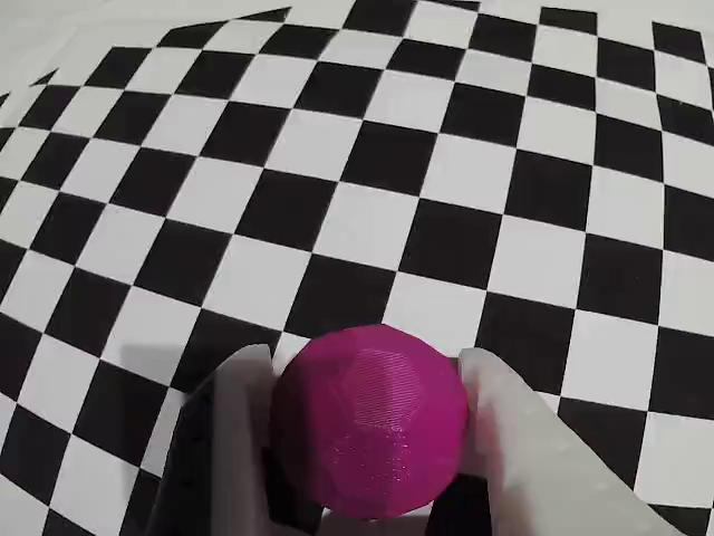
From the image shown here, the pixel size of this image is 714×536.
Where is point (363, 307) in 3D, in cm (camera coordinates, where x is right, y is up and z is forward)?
(-0.8, -0.9, 13.1)

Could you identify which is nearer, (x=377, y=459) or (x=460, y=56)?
(x=377, y=459)

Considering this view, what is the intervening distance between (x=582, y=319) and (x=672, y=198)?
0.145 feet

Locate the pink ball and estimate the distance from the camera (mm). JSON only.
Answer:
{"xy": [368, 420], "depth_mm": 100}

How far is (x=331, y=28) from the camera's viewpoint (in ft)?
0.59

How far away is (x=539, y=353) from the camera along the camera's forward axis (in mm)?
124

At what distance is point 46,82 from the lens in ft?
0.58

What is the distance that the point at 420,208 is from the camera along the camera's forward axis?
0.469ft

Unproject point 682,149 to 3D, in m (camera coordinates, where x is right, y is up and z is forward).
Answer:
(0.078, 0.032, 0.151)

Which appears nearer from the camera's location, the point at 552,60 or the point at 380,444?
the point at 380,444

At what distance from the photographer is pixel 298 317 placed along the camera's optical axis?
13.0 cm

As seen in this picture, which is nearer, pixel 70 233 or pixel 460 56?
pixel 70 233

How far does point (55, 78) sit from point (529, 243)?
0.17 m

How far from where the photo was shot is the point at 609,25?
18.0 centimetres

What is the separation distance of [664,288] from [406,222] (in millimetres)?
62

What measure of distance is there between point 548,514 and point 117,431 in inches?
3.67

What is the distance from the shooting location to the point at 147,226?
143 mm

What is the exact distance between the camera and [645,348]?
123mm
